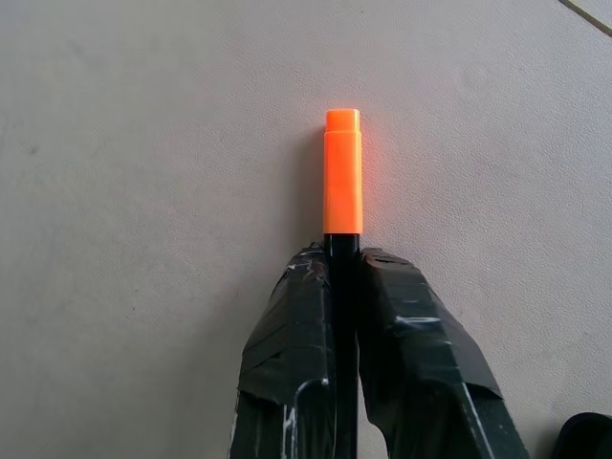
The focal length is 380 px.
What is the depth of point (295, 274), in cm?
8.7
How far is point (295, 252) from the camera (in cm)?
9.8
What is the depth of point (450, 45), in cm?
9.8
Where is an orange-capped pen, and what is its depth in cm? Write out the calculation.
Position in the image: (342, 171)
Edges: (342, 108), (342, 233)
Apparent size = 233 - 108 = 125 px
Physical size ≈ 3.2 cm
Depth = focal length * physical size / apparent size = 380 * 3.2 / 125 = 9.7 cm
